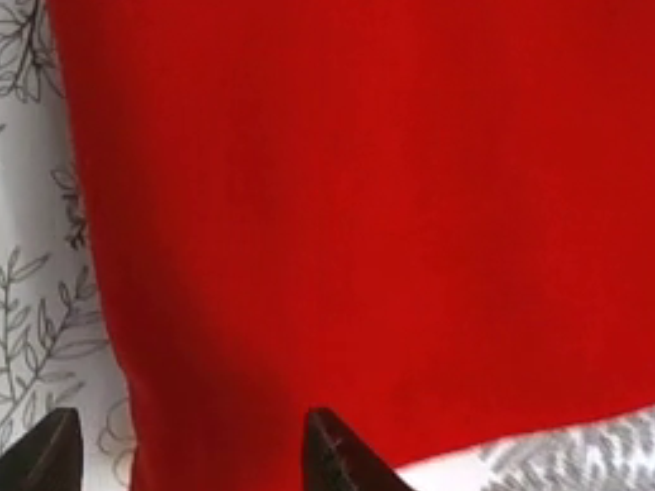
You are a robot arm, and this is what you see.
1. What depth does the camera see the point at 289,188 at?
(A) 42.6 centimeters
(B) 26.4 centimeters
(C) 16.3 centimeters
(C) 16.3 centimeters
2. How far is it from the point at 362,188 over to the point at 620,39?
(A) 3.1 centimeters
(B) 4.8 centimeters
(B) 4.8 centimeters
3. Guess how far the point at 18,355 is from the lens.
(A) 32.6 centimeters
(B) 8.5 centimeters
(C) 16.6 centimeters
(C) 16.6 centimeters
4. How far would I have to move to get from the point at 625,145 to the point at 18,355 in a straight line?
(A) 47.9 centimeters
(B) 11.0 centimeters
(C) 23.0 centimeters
(B) 11.0 centimeters
